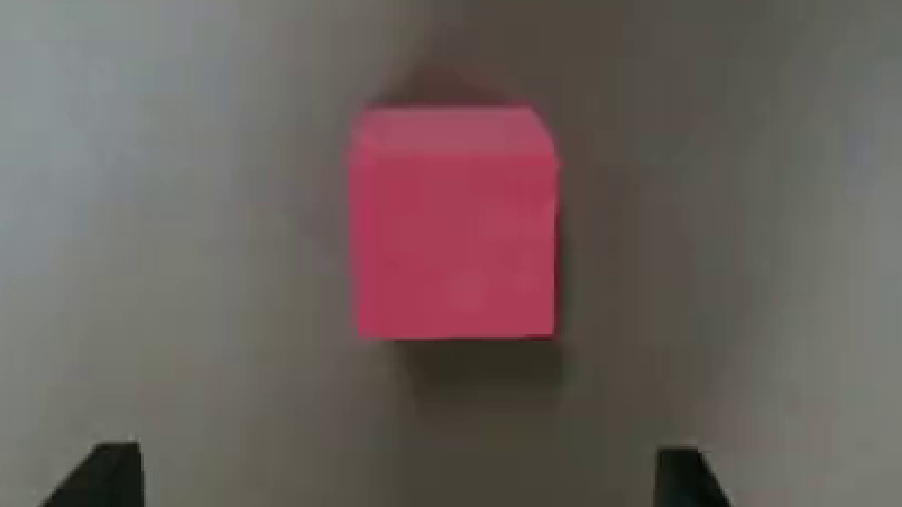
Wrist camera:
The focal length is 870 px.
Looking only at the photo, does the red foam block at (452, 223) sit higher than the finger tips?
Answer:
yes
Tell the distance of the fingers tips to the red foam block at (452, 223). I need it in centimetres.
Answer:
10
